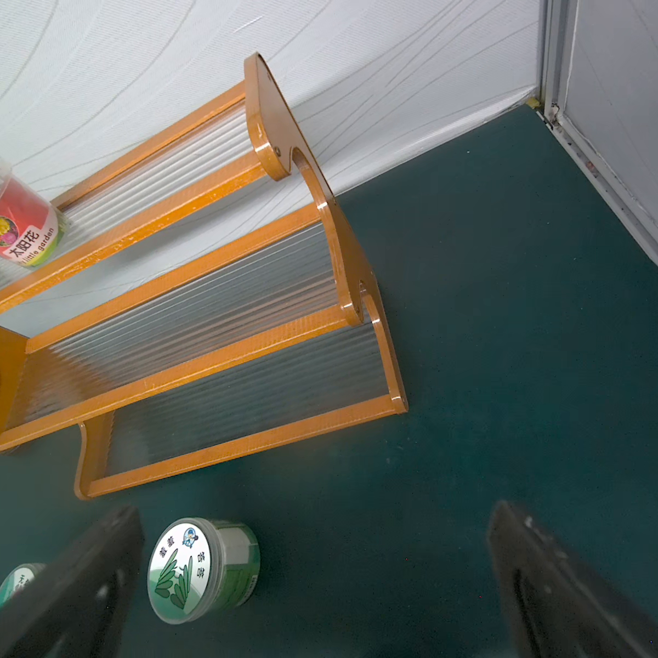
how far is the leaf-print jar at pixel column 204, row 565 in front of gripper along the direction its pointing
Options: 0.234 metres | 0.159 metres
0.159 metres

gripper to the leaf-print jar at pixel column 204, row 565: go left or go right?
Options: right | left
left

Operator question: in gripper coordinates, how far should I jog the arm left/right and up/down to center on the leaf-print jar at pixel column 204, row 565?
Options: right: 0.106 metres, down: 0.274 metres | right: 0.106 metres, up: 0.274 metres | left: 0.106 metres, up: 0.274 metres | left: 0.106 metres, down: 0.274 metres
left: 0.106 metres, down: 0.274 metres

